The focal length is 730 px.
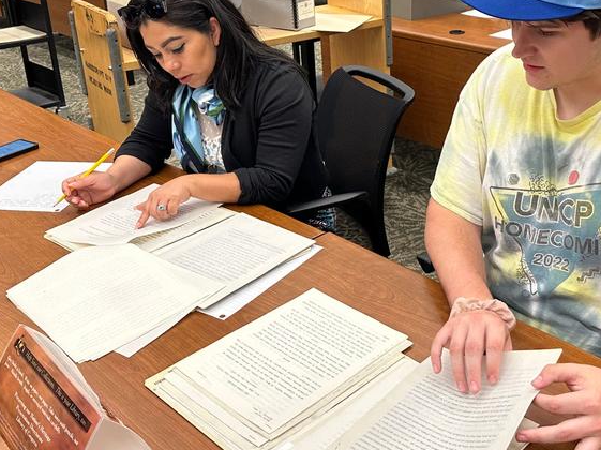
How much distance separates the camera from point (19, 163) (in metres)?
1.86

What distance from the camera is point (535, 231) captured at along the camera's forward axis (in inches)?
44.1

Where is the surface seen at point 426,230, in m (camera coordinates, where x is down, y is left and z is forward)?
(0.01, -0.21, 1.23)

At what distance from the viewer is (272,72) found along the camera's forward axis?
170 centimetres

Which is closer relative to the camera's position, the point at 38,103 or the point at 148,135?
the point at 148,135

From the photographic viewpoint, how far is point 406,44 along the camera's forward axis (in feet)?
10.1

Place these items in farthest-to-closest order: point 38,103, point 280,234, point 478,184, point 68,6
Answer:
1. point 68,6
2. point 38,103
3. point 280,234
4. point 478,184

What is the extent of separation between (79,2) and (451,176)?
2.18 meters

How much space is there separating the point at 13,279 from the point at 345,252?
588 millimetres

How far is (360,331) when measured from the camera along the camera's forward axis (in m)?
1.10

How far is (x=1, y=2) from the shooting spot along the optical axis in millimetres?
5712

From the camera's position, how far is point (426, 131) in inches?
126

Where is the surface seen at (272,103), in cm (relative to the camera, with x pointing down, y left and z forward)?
(-28, 6, 169)

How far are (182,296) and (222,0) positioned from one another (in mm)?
766

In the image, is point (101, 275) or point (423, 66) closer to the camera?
point (101, 275)

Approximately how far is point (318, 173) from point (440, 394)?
3.21 ft

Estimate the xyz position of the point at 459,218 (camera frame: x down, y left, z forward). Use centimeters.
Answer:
(-1, -26, 121)

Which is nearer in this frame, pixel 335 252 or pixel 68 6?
pixel 335 252

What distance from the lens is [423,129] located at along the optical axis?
322 centimetres

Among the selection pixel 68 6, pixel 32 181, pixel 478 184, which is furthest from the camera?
pixel 68 6

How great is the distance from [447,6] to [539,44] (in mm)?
2413

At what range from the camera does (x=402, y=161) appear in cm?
346

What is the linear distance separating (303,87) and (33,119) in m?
0.86
